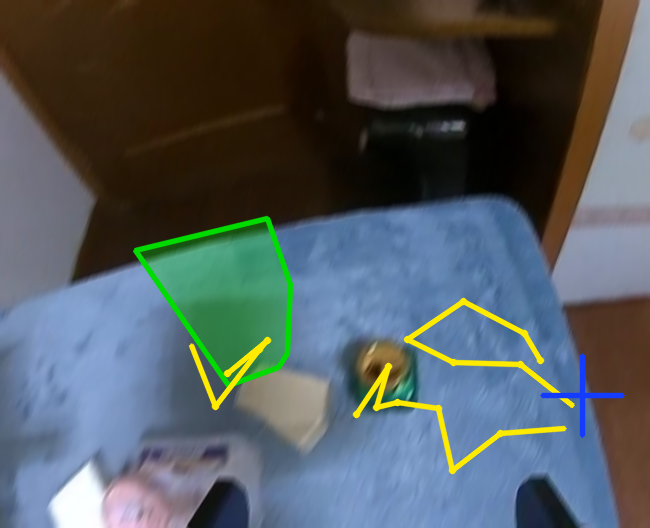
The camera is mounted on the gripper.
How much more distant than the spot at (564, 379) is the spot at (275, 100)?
Approx. 97.1 cm.
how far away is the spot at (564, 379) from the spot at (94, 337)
Approx. 37.9 cm.
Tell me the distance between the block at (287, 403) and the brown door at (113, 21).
Approx. 112.2 cm.
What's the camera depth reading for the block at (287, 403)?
Approx. 28.0 cm.
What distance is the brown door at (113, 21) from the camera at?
Approx. 97.0 cm.
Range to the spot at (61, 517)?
Approx. 26.3 cm.
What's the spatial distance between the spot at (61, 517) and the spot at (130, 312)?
Approx. 18.1 cm.
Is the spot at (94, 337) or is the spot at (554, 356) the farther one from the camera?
The spot at (94, 337).
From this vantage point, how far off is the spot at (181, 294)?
Approx. 37.7 cm.
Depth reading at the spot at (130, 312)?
Approx. 38.0 cm.
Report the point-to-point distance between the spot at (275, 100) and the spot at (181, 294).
Approx. 98.9 cm.
